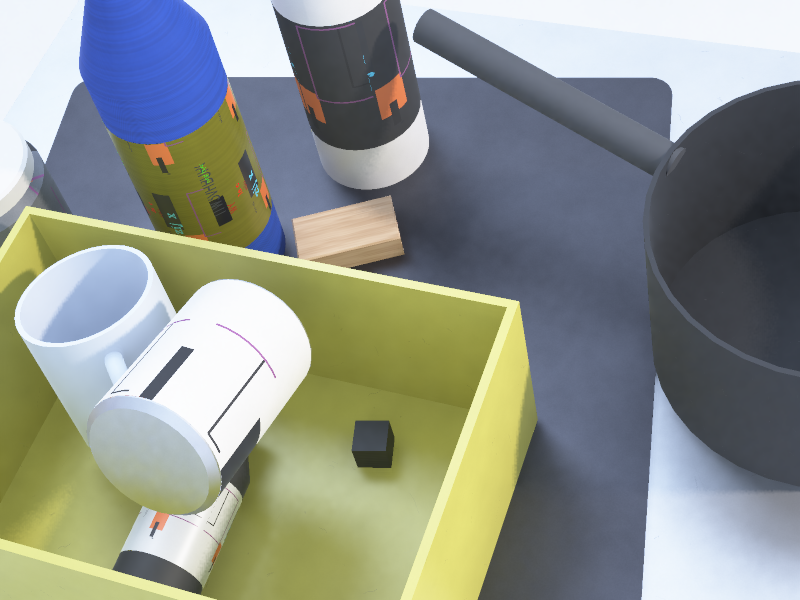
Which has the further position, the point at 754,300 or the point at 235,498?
the point at 754,300

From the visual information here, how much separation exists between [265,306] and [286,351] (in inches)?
1.01

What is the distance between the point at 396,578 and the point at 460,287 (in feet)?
0.655

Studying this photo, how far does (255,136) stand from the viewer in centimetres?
99.8

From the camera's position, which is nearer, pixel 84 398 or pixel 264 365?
pixel 264 365

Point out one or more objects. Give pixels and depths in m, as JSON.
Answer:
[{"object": "can", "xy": [200, 397], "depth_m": 0.678}]

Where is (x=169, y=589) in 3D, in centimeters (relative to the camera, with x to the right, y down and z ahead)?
(-10.9, 13.6, 67.1)

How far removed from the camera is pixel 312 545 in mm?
803

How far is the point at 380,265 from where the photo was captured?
3.001ft

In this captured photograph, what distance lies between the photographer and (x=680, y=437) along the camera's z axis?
2.662ft

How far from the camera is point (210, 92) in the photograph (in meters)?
0.794

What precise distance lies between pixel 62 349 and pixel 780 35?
1550mm

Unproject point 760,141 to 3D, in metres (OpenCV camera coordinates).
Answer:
(0.210, -0.092, 0.828)

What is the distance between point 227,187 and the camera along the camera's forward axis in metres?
0.845

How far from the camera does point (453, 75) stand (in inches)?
39.55

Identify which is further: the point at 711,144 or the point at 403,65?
the point at 403,65

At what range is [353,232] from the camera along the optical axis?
2.984ft

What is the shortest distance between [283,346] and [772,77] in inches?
16.61
